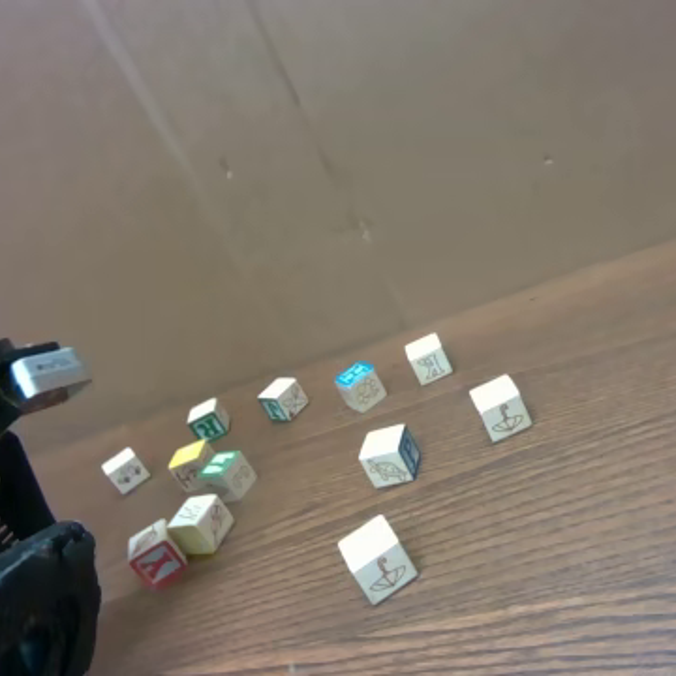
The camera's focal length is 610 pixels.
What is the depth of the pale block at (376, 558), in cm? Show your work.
Physical span ≈ 4.0 cm
Endpoints: (357, 529), (397, 590)
Span in the image = √((397 - 357)² + (590 - 529)²) = 73 px
Distance = focal length × physical span / span in the image = 610 × 4.0 / 73 = 33.4 cm
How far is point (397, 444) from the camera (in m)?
0.415
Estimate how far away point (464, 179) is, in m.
0.574
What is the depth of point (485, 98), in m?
0.538
